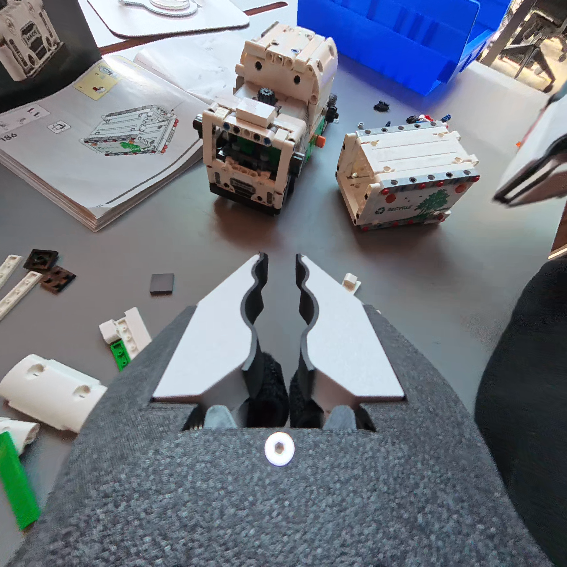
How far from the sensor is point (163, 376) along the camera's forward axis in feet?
0.22

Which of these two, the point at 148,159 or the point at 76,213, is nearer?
the point at 76,213

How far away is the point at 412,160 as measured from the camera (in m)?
0.20

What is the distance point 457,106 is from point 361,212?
341mm

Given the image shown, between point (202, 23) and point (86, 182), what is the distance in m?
0.37

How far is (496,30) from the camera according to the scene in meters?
0.41

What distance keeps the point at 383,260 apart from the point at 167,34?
46.4cm

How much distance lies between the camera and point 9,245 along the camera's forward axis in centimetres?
18.5

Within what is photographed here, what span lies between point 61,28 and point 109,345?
0.34 meters

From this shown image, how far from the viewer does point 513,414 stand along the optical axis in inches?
6.70

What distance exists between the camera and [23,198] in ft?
0.67

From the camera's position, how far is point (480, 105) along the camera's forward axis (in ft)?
1.27

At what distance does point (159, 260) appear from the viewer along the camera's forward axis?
0.20 metres

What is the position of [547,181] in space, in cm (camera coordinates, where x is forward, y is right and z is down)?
(14.6, 16.2, -6.3)

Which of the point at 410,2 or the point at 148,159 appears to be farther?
the point at 410,2

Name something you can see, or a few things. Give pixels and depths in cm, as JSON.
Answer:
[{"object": "blue bin", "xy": [395, 40], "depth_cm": 35.1}, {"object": "truck", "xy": [267, 122], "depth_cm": 16.9}, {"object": "open instruction booklet", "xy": [92, 147], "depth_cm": 23.5}]

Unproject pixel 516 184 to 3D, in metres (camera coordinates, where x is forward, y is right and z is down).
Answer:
(0.159, 0.156, -0.066)

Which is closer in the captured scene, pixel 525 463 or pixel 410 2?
pixel 525 463
